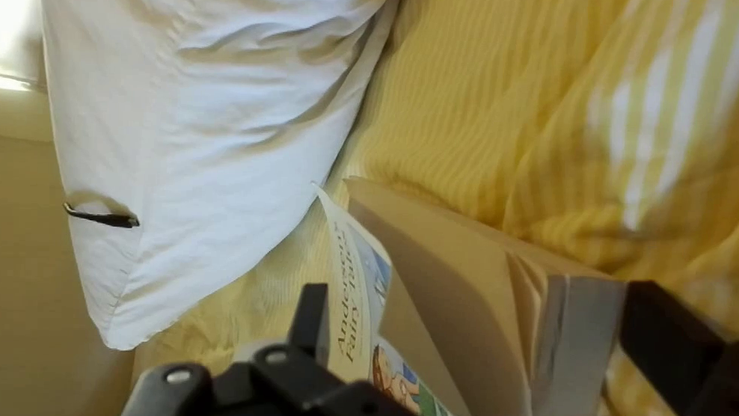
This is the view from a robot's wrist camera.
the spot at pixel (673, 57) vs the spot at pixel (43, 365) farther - the spot at pixel (43, 365)
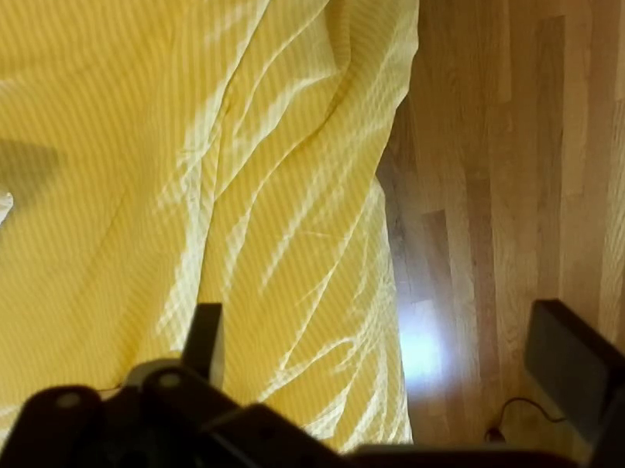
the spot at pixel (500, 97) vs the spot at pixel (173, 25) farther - the spot at pixel (500, 97)
